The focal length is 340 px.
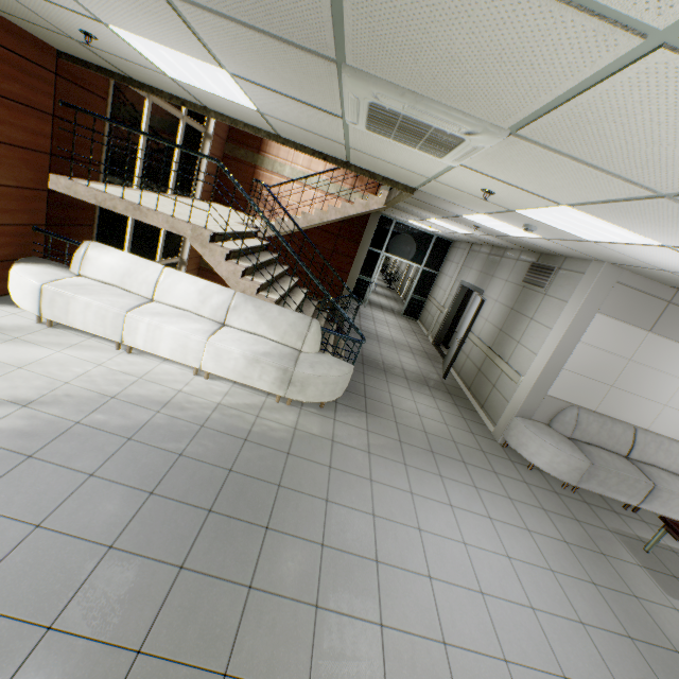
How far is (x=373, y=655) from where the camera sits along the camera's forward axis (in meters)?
2.29

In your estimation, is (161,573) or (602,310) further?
(602,310)

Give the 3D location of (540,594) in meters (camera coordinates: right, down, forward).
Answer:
(1.91, 2.43, 3.23)

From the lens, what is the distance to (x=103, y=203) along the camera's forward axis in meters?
4.98

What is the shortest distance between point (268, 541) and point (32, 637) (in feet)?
4.72

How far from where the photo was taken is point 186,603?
7.20 feet

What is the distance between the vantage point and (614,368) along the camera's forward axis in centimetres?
547

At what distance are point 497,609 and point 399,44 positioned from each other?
13.2ft

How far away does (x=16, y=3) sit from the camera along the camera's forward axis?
118 inches

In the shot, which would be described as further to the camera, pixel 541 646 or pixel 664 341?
pixel 664 341

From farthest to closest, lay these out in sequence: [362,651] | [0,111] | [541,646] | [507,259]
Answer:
[507,259] > [0,111] > [541,646] > [362,651]

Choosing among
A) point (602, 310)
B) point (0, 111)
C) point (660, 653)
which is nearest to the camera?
point (660, 653)

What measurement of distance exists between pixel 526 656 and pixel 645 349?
4.90 m

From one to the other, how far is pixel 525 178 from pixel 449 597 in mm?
3459

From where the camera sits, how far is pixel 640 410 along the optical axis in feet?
18.6

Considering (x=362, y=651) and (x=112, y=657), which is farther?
(x=362, y=651)

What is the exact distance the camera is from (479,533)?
3.71 m

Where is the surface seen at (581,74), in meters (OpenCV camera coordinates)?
(0.88, -0.96, 1.23)

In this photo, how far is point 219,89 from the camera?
3.35 meters

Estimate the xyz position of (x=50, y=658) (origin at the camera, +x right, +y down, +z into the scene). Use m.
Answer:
(-1.51, 1.66, 1.77)

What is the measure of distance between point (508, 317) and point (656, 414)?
282 cm

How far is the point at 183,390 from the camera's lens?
423 centimetres

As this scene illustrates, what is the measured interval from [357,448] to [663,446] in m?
5.36
